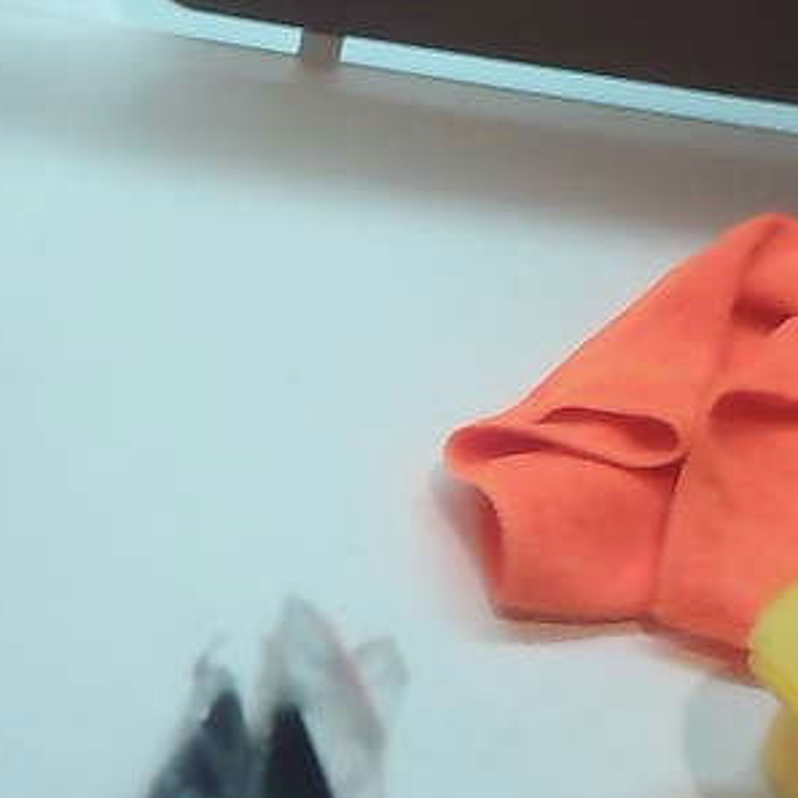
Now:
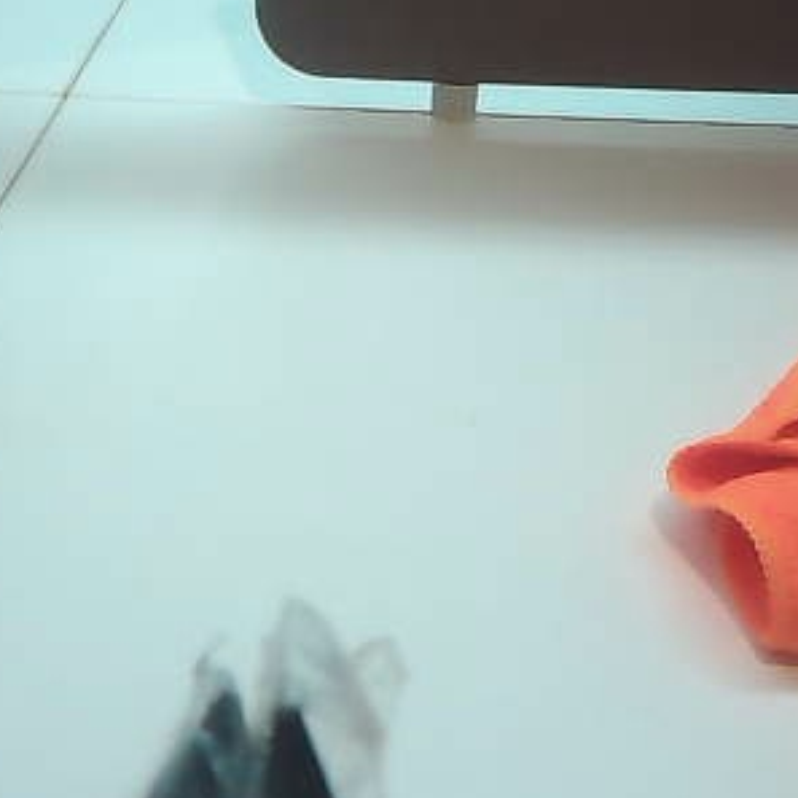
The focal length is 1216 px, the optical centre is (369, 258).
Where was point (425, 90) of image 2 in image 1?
[294, 34]
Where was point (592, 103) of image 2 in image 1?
[449, 63]
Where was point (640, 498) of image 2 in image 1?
[420, 465]
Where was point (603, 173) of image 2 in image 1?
[446, 139]
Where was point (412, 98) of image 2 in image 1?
[280, 40]
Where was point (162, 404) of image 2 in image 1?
[7, 337]
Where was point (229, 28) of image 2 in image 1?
out of view
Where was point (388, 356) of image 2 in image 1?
[221, 307]
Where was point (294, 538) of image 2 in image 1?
[114, 477]
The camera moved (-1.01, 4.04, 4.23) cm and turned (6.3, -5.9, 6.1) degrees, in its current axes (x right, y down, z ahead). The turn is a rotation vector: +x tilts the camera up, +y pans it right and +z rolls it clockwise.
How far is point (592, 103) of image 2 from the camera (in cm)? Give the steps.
In image 1: (449, 63)
Lens distortion: small
Corrected for the turn = (449, 63) rotated by (-6.3, 5.9, -6.1) degrees = (560, 183)
Disparity in y = 183 - 103 = 80 px
Pixels from centre = 183 - 258 = -75 px
Depth = (focal length · move down - pixels from centre · move ahead) / disparity = (1216 · 4.04 - (-75) · 4.23) / 80 = (4912.64 - (-317.25)) / 80 = 5229.89 / 80 = 65.4 cm
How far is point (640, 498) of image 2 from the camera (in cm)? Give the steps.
In image 1: (420, 465)
Lens distortion: small
Corrected for the turn = (420, 465) rotated by (-6.3, 5.9, -6.1) degrees = (579, 595)
Disparity in y = 595 - 498 = 97 px
Pixels from centre = 595 - 258 = 337 px
Depth = (focal length · move down - pixels from centre · move ahead) / disparity = (1216 · 4.04 - 337 · 4.23) / 97 = (4912.64 - 1425.51) / 97 = 3487.13 / 97 = 35.9 cm
